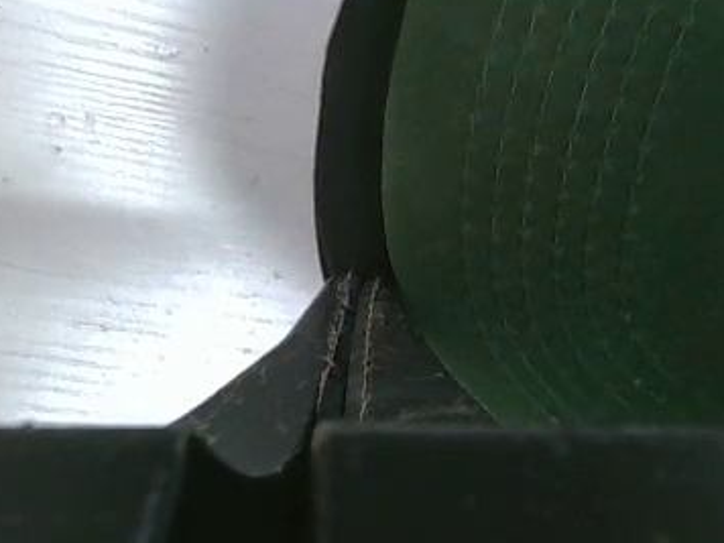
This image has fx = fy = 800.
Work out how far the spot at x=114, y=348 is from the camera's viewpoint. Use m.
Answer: About 0.215 m.
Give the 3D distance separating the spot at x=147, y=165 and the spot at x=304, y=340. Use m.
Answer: Just about 0.113 m.
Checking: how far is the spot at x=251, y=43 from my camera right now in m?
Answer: Around 0.211 m.
